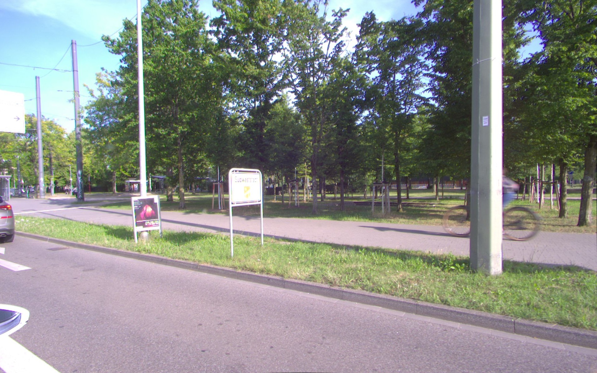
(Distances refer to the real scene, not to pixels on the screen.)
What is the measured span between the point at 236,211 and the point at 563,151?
13.1m

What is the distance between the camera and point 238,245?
727 cm

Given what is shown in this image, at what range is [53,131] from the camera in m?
41.7

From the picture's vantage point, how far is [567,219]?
36.3ft

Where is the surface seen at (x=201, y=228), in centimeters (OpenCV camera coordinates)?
(-316, 113, 986)

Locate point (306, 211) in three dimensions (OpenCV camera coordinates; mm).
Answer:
(369, 909, 15066)

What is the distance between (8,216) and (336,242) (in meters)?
9.54

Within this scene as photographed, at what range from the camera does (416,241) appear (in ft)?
23.4

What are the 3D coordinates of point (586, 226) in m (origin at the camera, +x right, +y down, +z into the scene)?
(8.12, 0.94, 8.61)

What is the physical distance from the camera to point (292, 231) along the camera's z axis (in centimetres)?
900

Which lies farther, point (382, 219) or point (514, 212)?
point (382, 219)

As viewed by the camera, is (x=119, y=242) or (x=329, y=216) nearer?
(x=119, y=242)

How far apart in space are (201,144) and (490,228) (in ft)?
54.4

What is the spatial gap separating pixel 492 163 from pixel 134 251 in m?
7.49

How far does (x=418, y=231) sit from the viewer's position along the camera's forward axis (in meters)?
8.40

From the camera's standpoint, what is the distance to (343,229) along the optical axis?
8925mm

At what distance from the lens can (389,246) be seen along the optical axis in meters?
6.65

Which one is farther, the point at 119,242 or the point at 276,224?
the point at 276,224

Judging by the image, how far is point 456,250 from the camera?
6141 millimetres

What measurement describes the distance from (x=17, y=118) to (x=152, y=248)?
14477mm

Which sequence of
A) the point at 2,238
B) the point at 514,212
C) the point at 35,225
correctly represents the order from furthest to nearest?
1. the point at 35,225
2. the point at 2,238
3. the point at 514,212

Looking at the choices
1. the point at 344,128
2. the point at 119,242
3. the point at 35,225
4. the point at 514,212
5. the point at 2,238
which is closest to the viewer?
the point at 514,212

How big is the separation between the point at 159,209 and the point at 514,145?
32.2ft
